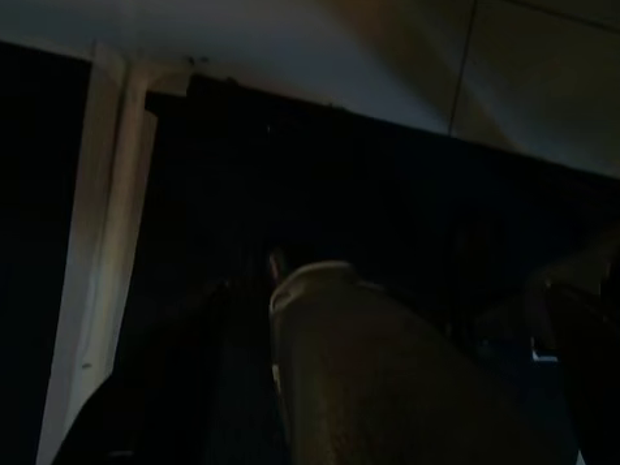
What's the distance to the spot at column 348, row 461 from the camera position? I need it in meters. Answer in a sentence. The distance from the camera to the spot at column 348, row 461 is 0.104 m.
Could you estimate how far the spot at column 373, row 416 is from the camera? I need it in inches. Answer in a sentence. The z-distance from the camera to the spot at column 373, row 416 is 4.5 in.
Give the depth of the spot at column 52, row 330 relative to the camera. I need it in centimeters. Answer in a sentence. Measured from the camera, the spot at column 52, row 330 is 55.4 cm away.
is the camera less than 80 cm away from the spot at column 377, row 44 Yes
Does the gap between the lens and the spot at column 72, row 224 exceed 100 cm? No
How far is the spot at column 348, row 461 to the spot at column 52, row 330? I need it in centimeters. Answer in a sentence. The estimated distance from the spot at column 52, row 330 to the spot at column 348, row 461 is 52.3 cm.
